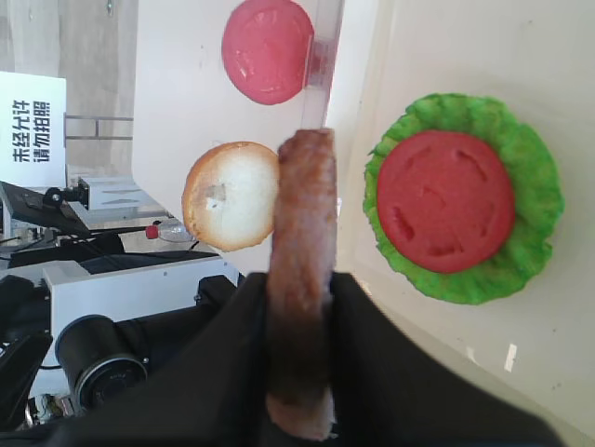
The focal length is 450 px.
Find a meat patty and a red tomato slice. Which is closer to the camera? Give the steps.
Meat patty: pixel (304, 233), depth ≈ 10.0 cm
Red tomato slice: pixel (444, 186), depth ≈ 25.4 cm
Depths: 10.0 < 25.4
Closer: meat patty
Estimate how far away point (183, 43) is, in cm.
56.6
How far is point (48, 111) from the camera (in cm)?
269.3
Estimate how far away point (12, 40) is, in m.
3.10
